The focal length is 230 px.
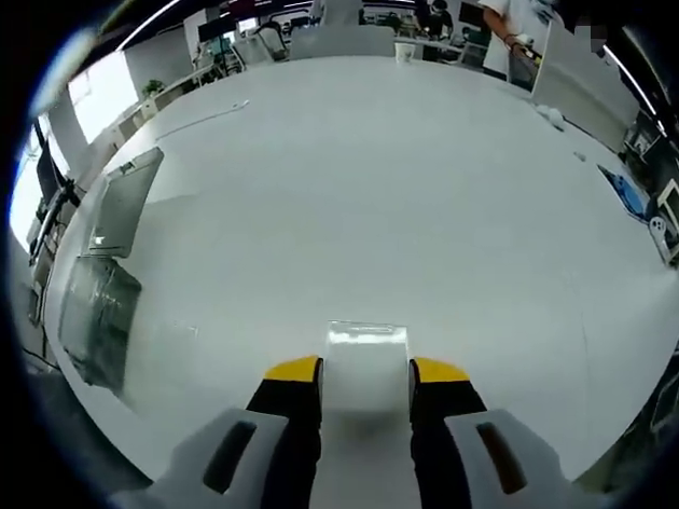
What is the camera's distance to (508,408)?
8.9 cm

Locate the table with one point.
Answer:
(405, 190)

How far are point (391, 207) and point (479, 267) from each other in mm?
85

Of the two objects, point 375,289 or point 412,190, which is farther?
point 412,190

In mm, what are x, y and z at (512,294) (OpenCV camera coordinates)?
(126, 29, 130)

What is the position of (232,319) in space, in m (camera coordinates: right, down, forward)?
(-0.075, 0.044, 0.140)

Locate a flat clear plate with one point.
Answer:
(119, 201)

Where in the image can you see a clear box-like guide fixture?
[93,313]

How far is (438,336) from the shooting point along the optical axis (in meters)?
0.12

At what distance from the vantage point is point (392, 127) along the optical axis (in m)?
0.26

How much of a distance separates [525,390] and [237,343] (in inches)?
7.71

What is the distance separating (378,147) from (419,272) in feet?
0.52

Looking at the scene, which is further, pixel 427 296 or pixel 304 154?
pixel 304 154

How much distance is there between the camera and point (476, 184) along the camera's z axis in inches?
7.57

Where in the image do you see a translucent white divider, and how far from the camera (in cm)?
[366, 362], 12.0 cm

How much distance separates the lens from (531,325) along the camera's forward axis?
0.12 meters

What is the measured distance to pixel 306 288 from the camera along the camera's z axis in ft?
0.49

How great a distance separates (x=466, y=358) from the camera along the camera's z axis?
113mm

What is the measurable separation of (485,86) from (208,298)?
2.792 feet

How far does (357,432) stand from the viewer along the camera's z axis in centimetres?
9.8

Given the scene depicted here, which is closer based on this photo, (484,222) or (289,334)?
(289,334)
